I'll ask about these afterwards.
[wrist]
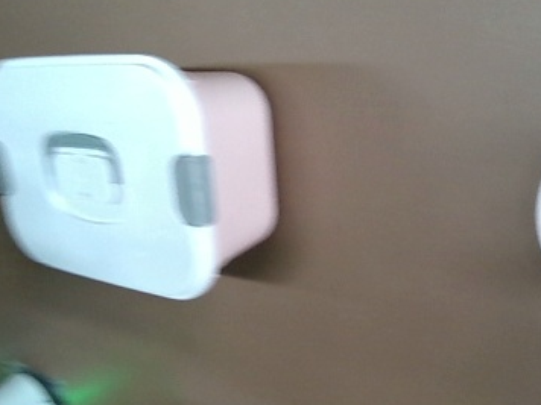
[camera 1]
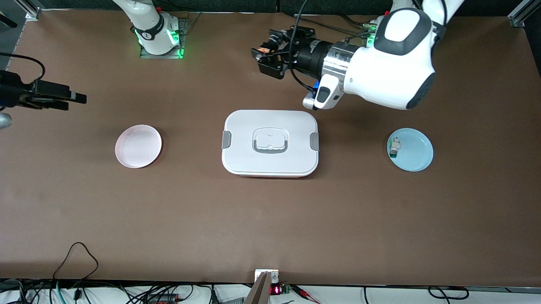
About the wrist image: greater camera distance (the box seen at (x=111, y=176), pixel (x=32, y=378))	pixel (x=32, y=378)
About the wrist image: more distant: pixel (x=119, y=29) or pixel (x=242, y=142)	pixel (x=119, y=29)
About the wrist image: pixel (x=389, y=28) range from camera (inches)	21.8
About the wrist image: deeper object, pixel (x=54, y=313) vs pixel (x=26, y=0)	pixel (x=54, y=313)
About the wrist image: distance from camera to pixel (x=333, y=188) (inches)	25.1
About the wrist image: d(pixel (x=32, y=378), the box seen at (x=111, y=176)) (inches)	29.1
